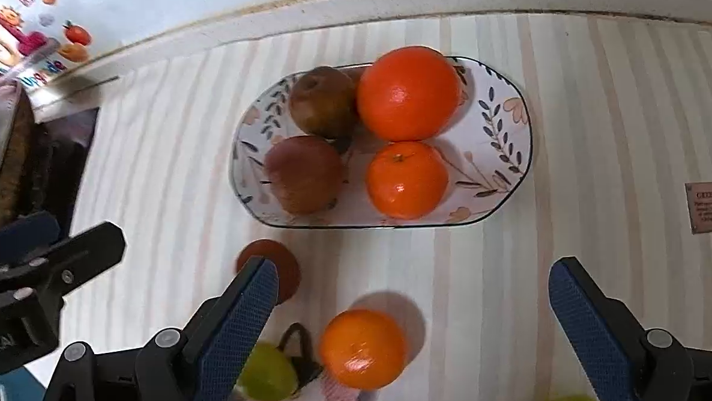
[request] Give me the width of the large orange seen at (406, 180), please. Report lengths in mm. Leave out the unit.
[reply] 61
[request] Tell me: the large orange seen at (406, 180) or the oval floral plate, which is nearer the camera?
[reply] large orange
